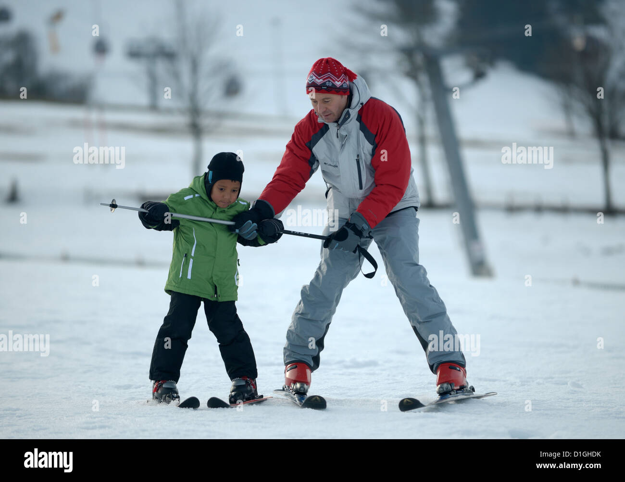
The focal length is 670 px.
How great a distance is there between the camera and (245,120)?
132ft

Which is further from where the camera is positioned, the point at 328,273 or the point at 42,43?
the point at 42,43

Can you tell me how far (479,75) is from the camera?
9.84 metres

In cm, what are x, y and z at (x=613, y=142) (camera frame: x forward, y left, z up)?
(3475, -1555, 510)

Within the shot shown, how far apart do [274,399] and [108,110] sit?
36.7 m

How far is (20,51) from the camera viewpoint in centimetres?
4494

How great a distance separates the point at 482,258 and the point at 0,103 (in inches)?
1220

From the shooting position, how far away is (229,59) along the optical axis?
82.7 feet

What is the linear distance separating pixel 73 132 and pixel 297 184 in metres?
27.5

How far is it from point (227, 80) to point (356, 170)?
72.2 feet

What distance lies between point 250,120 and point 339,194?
3730 centimetres

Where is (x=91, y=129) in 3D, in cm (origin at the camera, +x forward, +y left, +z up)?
(2953, 971, 488)

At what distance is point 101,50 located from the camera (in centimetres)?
2502

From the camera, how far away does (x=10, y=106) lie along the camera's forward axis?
112ft

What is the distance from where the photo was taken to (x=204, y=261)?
3.46m

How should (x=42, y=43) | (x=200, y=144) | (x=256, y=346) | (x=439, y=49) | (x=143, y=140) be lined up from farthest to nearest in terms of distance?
1. (x=42, y=43)
2. (x=143, y=140)
3. (x=200, y=144)
4. (x=439, y=49)
5. (x=256, y=346)

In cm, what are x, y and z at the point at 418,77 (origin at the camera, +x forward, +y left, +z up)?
(1153, -181, 280)

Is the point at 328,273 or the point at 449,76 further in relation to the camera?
the point at 449,76

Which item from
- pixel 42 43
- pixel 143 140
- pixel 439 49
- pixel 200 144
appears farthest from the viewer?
pixel 42 43

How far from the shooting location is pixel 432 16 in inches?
1012

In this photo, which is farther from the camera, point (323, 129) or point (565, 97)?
point (565, 97)

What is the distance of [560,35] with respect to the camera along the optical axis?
38.8 meters
